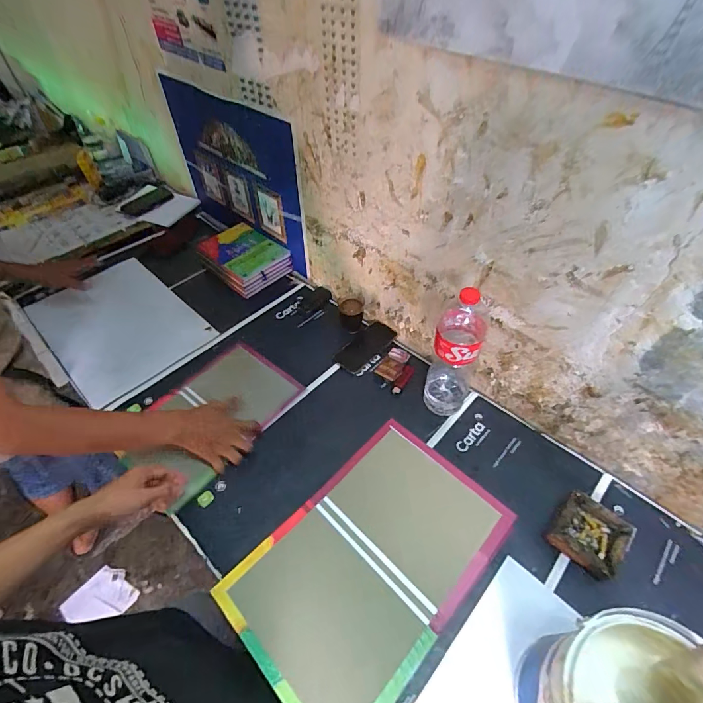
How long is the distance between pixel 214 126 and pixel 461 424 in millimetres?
1050

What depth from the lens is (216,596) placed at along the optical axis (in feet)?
1.613

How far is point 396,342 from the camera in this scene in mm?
984

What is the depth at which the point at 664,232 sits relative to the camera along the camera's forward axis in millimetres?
486

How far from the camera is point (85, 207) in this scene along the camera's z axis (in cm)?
143.2

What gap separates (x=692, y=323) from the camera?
517 mm

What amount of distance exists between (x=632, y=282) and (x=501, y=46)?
37.7 cm

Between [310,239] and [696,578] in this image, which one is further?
[310,239]

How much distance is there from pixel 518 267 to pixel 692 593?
1.961 ft

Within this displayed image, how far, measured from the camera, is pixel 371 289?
992 mm

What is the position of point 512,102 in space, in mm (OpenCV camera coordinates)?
(230, -355, 538)

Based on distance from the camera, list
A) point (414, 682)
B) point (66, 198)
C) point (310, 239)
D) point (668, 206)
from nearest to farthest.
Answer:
point (668, 206)
point (414, 682)
point (310, 239)
point (66, 198)

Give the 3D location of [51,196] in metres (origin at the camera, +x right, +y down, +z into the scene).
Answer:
(-1.166, -0.604, 1.470)

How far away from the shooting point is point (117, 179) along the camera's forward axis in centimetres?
158.1

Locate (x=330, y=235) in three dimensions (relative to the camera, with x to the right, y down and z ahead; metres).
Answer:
(-0.055, -0.305, 0.991)

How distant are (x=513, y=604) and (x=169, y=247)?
1353 millimetres

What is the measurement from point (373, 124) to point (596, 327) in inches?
21.81

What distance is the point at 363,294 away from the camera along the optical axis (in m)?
1.023

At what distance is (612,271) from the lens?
1.818 feet

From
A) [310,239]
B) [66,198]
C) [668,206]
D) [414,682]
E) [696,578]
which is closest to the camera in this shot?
[668,206]

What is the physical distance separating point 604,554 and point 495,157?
67.1cm

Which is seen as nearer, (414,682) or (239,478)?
(414,682)

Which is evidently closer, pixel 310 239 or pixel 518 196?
pixel 518 196
